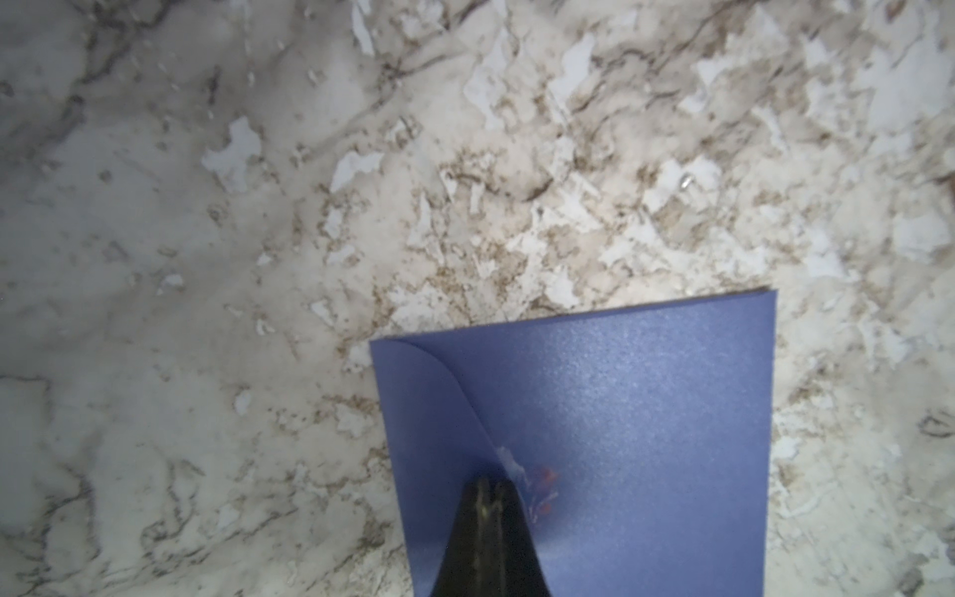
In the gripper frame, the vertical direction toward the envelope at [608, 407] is up.
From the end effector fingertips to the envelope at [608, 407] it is 4.2 centimetres.
